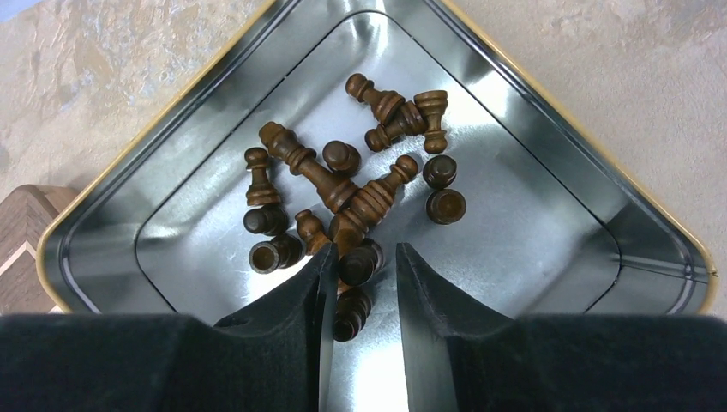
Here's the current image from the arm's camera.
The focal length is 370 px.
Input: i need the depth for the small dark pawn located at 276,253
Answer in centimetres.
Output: 15.4 centimetres
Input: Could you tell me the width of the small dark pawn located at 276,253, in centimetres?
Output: 1.2 centimetres
